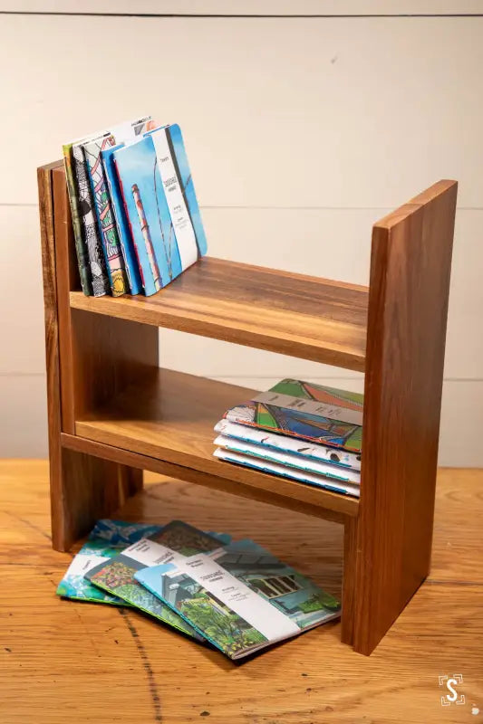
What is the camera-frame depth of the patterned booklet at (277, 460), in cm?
152.0
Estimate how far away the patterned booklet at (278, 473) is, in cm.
152.3
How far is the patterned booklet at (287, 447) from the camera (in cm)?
152.3
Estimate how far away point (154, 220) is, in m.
1.580
